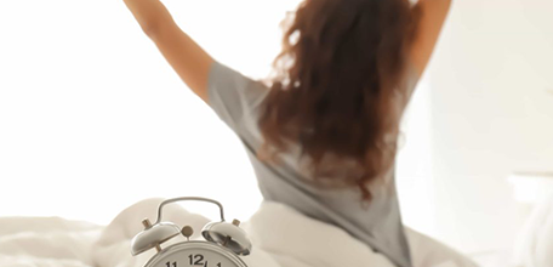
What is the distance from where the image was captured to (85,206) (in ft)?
13.6

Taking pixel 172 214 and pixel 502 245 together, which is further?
pixel 502 245

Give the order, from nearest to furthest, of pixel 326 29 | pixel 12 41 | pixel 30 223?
pixel 326 29 → pixel 30 223 → pixel 12 41

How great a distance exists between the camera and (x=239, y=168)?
13.8ft

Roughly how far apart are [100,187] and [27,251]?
2000mm

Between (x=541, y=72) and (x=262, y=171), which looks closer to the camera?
(x=262, y=171)

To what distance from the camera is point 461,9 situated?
415cm

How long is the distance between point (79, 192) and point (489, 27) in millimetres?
1789

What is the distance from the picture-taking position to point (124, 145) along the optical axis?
164 inches

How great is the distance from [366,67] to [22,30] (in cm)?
247

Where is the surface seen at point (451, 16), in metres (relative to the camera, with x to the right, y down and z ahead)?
(0.71, -0.47, 4.15)

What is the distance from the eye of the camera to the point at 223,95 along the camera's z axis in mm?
2070

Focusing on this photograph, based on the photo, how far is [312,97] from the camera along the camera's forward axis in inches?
77.0

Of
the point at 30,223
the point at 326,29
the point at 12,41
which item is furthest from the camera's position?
the point at 12,41

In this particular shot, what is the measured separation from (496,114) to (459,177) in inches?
11.6

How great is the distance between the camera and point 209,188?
4178 mm

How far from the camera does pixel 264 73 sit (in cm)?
419

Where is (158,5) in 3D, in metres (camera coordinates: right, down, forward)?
(-0.23, -0.25, 2.01)

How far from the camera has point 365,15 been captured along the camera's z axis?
6.50 feet

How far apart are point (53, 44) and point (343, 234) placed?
2.45 m

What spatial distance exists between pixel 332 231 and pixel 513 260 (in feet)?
2.27

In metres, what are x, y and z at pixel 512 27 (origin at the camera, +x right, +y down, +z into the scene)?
(0.95, -0.43, 4.15)
